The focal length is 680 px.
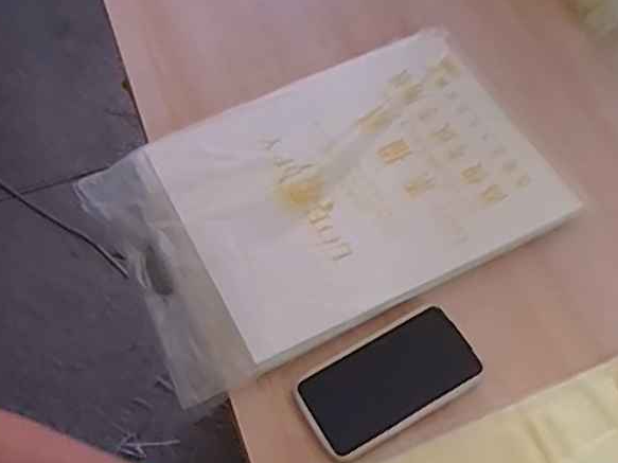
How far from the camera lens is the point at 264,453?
589 mm

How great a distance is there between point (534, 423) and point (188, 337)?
0.32 m

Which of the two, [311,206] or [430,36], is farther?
[430,36]

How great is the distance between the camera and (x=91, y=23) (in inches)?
68.15

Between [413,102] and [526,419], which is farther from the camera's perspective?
[413,102]

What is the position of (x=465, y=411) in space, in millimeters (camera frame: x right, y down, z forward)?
(139, 161, 618)

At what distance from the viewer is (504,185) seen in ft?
2.34

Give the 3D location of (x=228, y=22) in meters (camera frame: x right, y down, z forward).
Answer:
(-0.099, -0.256, 0.836)

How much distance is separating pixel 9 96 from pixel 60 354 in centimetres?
68.3

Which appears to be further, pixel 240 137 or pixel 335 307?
pixel 240 137

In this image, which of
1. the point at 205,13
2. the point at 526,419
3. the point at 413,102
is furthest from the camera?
the point at 205,13

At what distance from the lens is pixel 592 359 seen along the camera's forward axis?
0.66m

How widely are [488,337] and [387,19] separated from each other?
415 millimetres

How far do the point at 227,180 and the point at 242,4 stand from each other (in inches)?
10.98

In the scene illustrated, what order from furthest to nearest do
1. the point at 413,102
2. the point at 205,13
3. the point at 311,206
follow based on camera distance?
the point at 205,13
the point at 413,102
the point at 311,206

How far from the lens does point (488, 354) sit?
0.64 metres

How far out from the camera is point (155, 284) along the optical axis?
2.131 feet

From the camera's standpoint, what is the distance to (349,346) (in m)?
0.63

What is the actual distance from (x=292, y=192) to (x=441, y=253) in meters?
0.16

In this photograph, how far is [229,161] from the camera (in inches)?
27.60

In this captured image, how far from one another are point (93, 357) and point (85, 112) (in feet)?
2.12

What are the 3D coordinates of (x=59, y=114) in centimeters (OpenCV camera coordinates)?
(-63.4, -29.7, 169.2)

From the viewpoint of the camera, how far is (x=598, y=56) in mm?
850
